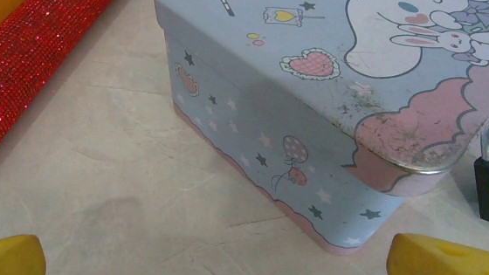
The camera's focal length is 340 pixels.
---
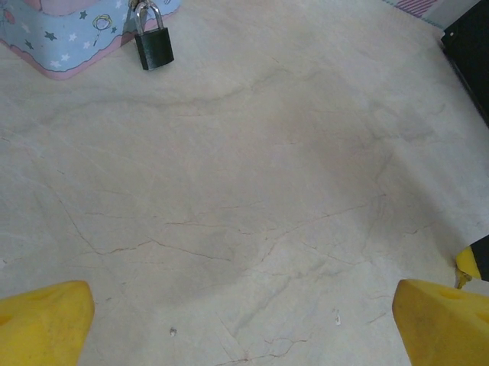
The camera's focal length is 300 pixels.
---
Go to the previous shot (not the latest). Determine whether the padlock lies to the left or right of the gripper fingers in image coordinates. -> right
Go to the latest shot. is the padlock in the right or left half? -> left
